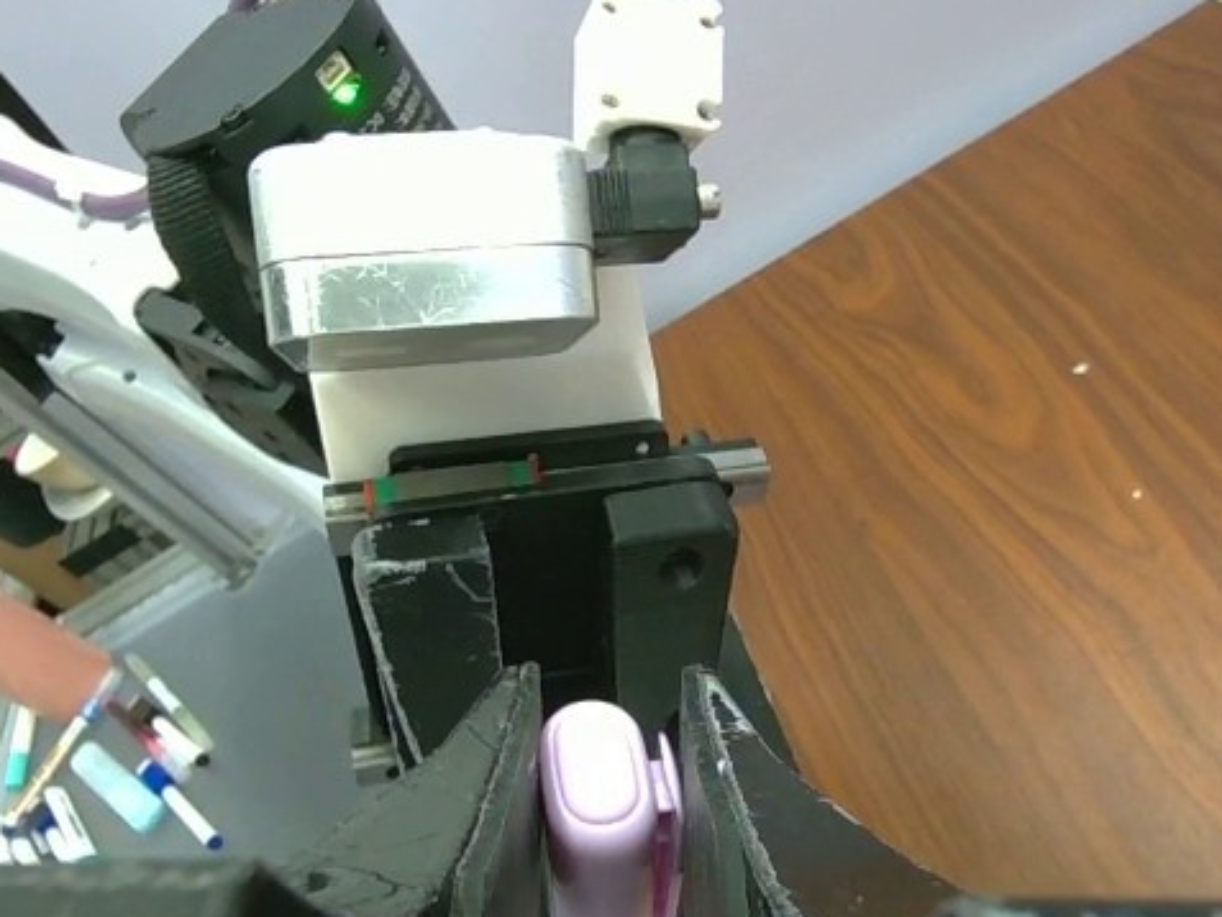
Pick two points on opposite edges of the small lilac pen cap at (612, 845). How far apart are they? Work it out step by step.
Physical size ~ 1.3 cm
Opposite edges: (549, 845), (657, 845)
Size in the image = 657 - 549 = 108 px
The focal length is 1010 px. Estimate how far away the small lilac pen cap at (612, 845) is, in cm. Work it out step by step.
Depth = focal length * physical size / size in the image = 1010 * 1.3 / 108 = 12.2 cm
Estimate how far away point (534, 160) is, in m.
0.124
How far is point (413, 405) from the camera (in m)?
0.169
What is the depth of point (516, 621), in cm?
18.7
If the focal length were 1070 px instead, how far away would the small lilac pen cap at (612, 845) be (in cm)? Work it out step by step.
Depth = focal length * physical size / size in the image = 1070 * 1.3 / 108 = 12.9 cm
